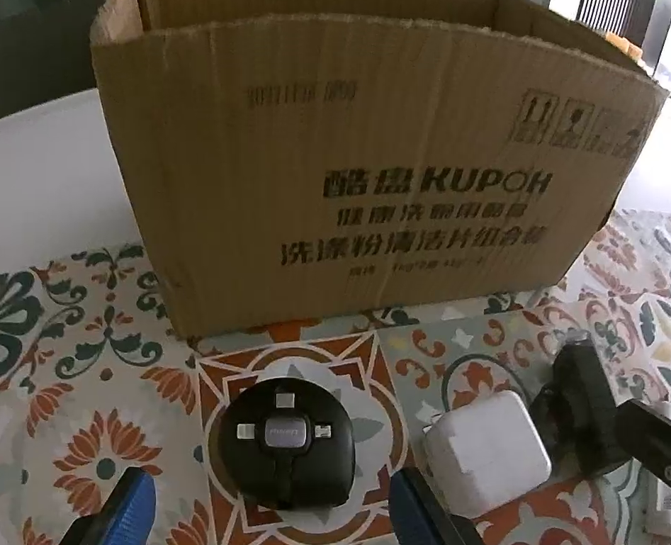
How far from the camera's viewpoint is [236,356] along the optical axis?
0.20 m

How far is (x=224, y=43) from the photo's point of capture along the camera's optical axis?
105 mm

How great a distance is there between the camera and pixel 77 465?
157 mm

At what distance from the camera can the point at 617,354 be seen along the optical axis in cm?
23.2

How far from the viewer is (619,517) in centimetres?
16.4

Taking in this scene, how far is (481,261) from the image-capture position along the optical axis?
0.21m

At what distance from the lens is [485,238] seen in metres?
0.20

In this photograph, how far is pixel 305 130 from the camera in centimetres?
13.5

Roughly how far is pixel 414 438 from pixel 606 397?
10.0 cm

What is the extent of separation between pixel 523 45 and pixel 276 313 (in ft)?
0.52

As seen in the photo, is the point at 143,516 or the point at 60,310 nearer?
the point at 143,516

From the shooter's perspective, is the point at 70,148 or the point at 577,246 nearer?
the point at 577,246

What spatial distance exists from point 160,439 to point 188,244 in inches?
3.48

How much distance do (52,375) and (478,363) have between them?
0.733ft

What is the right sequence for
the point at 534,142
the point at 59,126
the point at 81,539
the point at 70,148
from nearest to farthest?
the point at 81,539
the point at 534,142
the point at 70,148
the point at 59,126

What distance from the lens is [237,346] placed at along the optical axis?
20.8 centimetres

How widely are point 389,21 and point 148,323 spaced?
183 millimetres

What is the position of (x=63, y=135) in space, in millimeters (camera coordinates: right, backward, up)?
(-253, -351, 148)

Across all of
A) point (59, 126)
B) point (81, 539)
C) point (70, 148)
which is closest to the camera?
point (81, 539)

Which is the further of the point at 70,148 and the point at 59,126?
the point at 59,126

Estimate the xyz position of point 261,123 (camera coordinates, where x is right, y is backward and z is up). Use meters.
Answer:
(-0.021, -0.128, 0.047)

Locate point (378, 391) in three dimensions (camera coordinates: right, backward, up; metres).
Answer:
(0.021, -0.199, -0.055)

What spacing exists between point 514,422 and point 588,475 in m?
0.07
